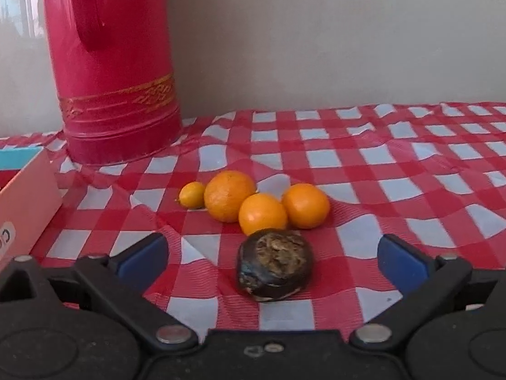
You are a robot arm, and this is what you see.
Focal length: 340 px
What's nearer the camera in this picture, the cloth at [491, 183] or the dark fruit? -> The dark fruit
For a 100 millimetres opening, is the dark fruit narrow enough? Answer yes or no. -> Yes
